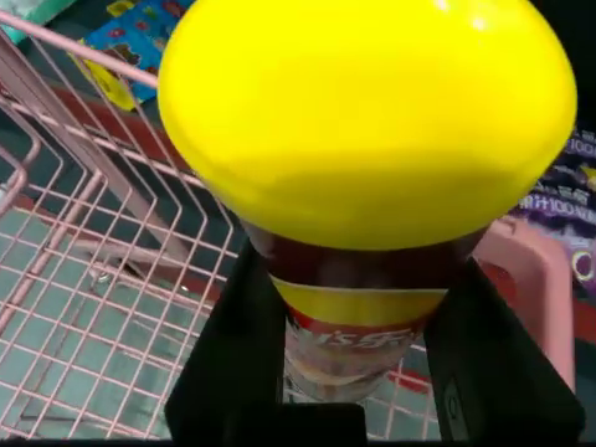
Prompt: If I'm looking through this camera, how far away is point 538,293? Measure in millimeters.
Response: 186 mm

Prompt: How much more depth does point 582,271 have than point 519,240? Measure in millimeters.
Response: 209 mm

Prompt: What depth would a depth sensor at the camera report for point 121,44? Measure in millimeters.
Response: 497 mm

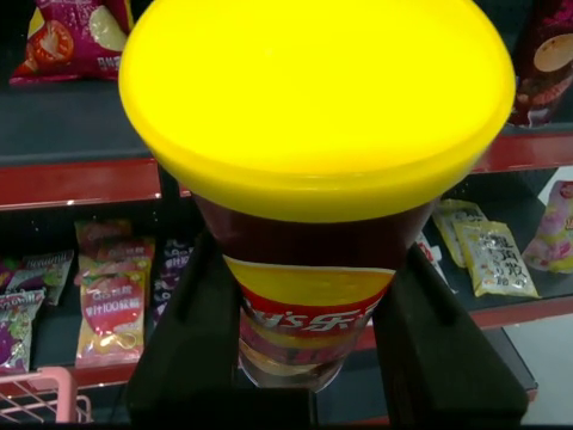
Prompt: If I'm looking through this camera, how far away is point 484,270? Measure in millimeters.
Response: 802 mm

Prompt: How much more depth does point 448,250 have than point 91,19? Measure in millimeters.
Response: 420 mm

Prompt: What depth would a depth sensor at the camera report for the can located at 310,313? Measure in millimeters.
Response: 80 mm

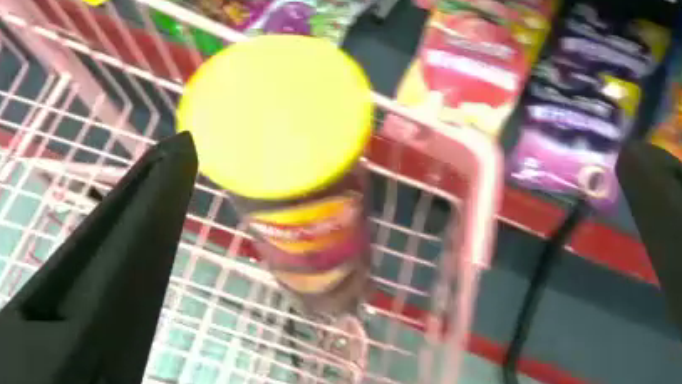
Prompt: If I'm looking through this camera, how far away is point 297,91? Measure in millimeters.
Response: 198 mm

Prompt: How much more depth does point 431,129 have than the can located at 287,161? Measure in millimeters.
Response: 106 mm

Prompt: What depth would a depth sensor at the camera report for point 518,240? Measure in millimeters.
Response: 906 mm

